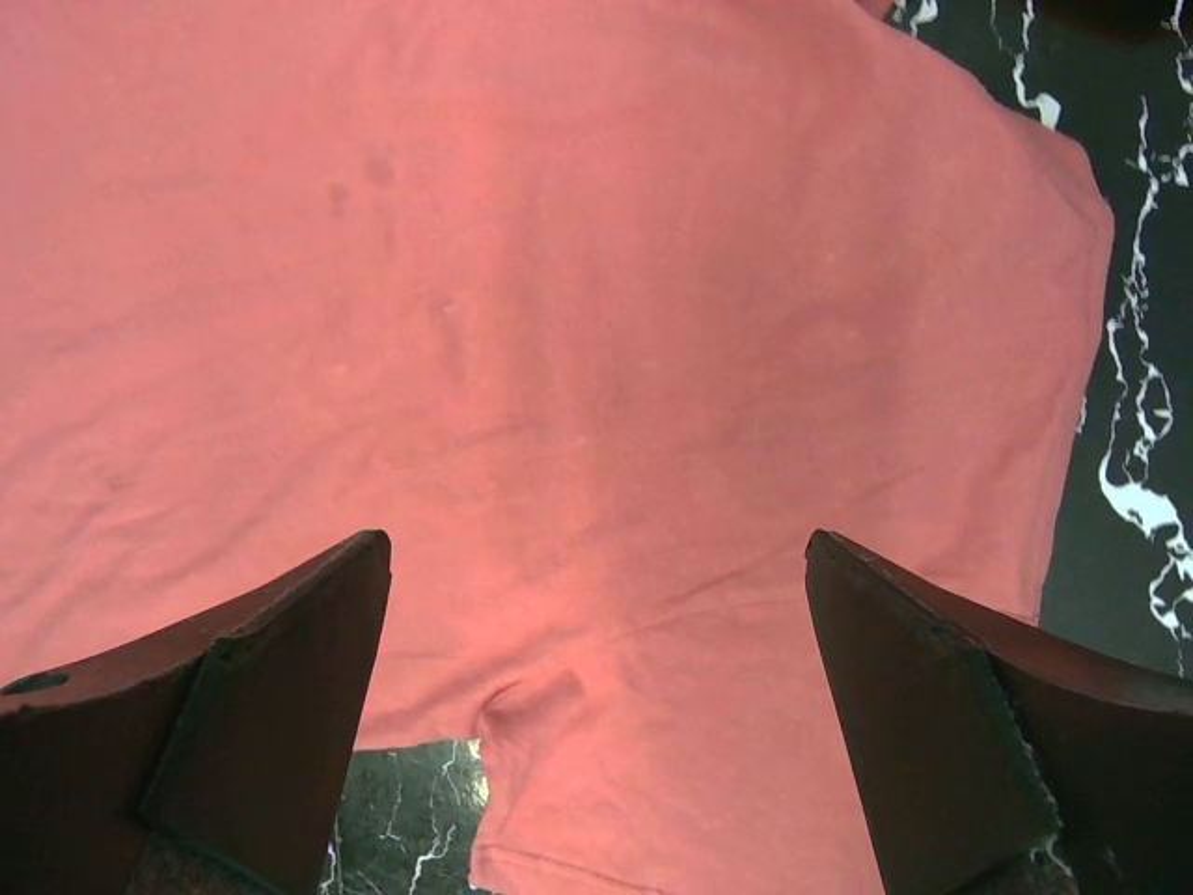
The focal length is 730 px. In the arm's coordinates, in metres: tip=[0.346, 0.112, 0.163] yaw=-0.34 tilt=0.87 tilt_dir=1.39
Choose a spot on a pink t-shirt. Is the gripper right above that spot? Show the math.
Pink t-shirt: at (599, 299)
Going straight down, the gripper lands at: (670, 496)
Gap right in the image ≈ -0.027 m
Gap up in the image ≈ 0.079 m
Image right, in the arm's axes = (cos(yaw), sin(yaw)) = (cos(-0.34), sin(-0.34)) = (0.943, -0.333)
Image up, in the arm's axes = (-sin(yaw), cos(yaw)) = (0.333, 0.943)
Move = gap right × image right + gap up × image up = -0.027 × (0.943, -0.333) + 0.079 × (0.333, 0.943) = (0.001, 0.083) m
Target = tip + move = (0.346, 0.112) + (0.001, 0.083) = (0.347, 0.195) m
Length of the move = √(0.001² + 0.083²) = 0.083 m
Lined up (within 0.02 m)? 0.083 ≥ 0.02, so no
